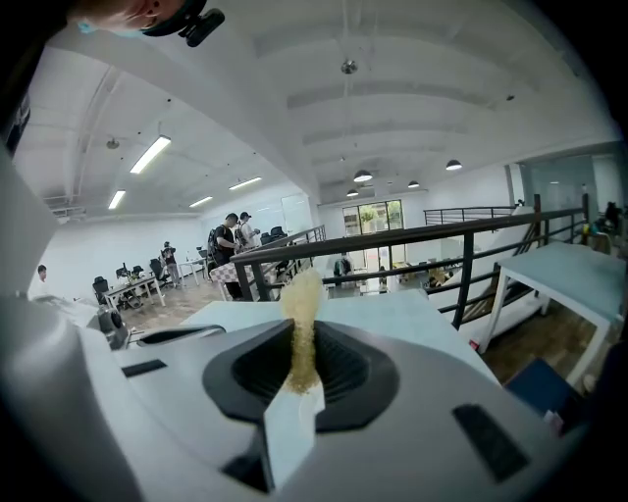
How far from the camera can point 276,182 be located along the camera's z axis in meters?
4.843

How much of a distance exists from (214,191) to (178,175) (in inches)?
63.19

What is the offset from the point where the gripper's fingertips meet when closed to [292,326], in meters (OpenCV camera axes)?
(-0.002, 0.001, -0.009)

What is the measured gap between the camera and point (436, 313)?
0.410 m

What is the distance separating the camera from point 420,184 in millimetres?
4968

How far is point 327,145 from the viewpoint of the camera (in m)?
3.676

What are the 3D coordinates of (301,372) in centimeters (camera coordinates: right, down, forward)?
(-0.3, 9.4, 9.6)

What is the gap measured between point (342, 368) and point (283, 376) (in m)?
0.047

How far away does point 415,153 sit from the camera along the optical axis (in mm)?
4024

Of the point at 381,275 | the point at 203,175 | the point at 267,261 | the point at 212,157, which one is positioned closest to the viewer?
the point at 381,275

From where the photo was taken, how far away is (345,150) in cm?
395.2

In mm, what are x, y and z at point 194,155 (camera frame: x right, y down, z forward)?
(-2643, -2263, 2661)

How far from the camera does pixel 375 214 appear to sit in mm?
5604

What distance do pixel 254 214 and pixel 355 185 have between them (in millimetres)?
4128

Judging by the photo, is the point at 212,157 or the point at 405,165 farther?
the point at 405,165

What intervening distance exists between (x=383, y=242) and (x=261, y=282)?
2.597 ft

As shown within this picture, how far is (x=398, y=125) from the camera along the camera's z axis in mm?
2805

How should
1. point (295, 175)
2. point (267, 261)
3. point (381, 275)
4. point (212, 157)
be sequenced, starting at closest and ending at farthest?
point (381, 275) < point (267, 261) < point (295, 175) < point (212, 157)

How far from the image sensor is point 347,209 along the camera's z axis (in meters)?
5.770

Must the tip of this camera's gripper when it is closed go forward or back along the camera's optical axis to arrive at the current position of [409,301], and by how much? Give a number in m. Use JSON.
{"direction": "forward", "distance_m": 0.421}

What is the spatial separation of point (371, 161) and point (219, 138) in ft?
15.971

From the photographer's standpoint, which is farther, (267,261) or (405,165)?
(405,165)

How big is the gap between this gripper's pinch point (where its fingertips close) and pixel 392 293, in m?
0.672

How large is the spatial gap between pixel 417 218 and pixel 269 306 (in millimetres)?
6676

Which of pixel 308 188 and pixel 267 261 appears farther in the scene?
pixel 308 188

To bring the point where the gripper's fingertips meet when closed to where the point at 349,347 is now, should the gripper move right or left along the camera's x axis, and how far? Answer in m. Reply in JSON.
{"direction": "right", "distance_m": 0.029}

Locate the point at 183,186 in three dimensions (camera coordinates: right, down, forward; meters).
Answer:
(-3.941, -2.046, 3.718)
